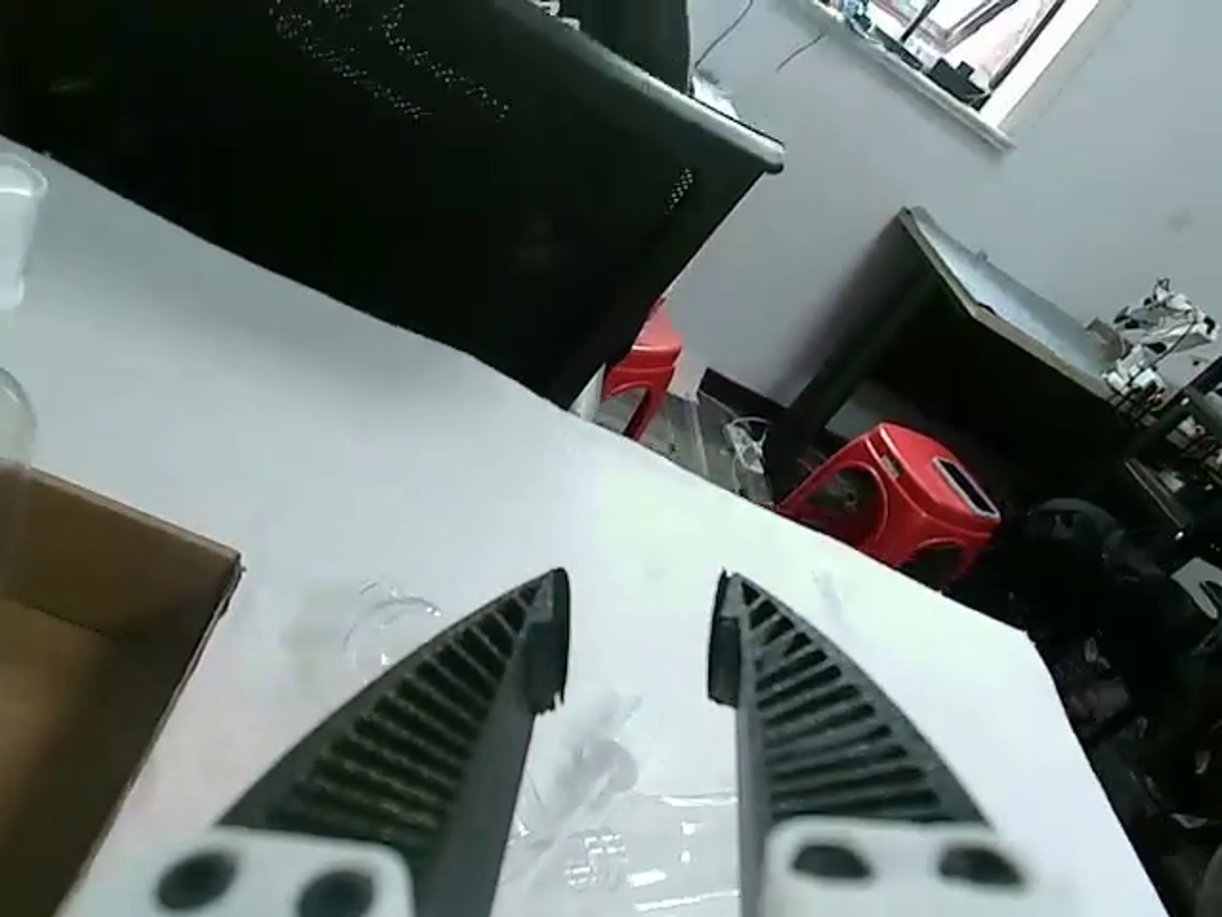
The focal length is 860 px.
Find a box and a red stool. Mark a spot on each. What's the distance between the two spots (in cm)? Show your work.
Box: pixel (117, 597), depth ≈ 25.5 cm
Red stool: pixel (892, 495), depth ≈ 162.4 cm
Gap across the image ≈ 64.8 cm
Depth gap = 162.4 - 25.5 = 136.9 cm
Straight-line distance = √(gap across the image² + depth gap²) = √(64.8² + 136.9²) = 151.5 cm
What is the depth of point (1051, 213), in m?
2.070
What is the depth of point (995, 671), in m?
0.565
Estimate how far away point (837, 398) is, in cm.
209.8
